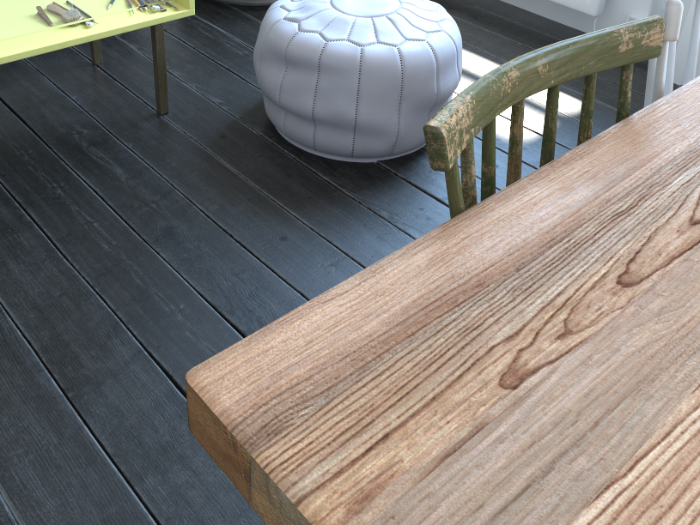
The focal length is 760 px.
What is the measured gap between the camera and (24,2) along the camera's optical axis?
10194 millimetres

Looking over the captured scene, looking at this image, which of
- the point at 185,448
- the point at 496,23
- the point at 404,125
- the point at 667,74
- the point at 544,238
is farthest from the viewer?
the point at 496,23

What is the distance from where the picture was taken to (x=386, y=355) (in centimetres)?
63

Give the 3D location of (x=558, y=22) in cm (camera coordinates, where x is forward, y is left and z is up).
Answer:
(306, -87, 99)

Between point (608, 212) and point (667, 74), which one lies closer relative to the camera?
point (608, 212)

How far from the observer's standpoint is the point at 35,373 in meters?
1.49

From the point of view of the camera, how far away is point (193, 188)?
200 centimetres

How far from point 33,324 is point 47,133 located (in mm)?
780

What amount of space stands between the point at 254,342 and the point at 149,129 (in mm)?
1722

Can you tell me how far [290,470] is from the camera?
54 centimetres

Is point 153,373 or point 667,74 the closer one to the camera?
point 667,74

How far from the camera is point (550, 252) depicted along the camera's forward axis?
746 millimetres

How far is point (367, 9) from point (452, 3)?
1.23m

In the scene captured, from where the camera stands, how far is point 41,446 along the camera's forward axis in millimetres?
1379

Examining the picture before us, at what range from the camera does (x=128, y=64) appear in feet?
8.22

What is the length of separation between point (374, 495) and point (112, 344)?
3.75 feet

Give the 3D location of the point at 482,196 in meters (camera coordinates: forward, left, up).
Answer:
(0.91, -0.16, 0.08)

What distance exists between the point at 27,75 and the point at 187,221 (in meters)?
0.98

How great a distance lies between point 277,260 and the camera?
180 cm

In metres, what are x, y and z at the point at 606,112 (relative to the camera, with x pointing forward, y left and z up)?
(2.48, -0.85, 0.49)

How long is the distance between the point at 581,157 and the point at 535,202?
0.40 feet

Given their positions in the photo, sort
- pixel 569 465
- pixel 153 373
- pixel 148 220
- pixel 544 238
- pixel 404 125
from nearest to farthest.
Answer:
pixel 569 465 → pixel 544 238 → pixel 153 373 → pixel 148 220 → pixel 404 125
